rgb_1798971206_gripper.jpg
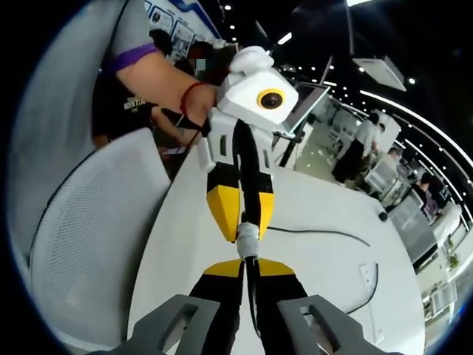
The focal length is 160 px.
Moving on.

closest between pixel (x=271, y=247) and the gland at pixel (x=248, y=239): the gland at pixel (x=248, y=239)
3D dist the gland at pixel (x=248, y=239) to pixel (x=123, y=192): 0.264 m
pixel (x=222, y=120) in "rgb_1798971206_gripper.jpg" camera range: 0.149 m
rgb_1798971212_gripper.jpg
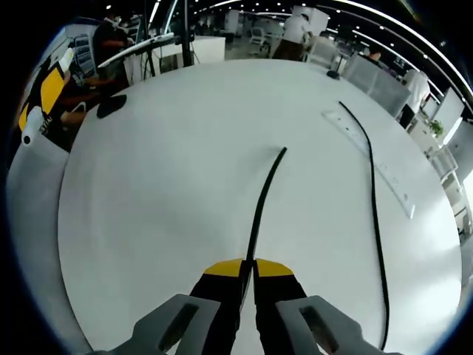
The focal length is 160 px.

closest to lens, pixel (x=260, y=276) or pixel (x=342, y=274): pixel (x=260, y=276)
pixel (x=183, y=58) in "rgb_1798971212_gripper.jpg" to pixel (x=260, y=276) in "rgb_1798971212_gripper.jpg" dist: 0.765 m
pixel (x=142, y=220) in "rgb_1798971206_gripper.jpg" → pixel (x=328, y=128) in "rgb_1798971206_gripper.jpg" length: 5.479 m
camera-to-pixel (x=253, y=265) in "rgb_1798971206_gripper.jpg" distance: 0.106 m
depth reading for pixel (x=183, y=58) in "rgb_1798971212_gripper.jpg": 0.480 m
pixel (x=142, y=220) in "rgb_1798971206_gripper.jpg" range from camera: 0.284 m
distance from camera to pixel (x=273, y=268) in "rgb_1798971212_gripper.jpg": 0.087 m
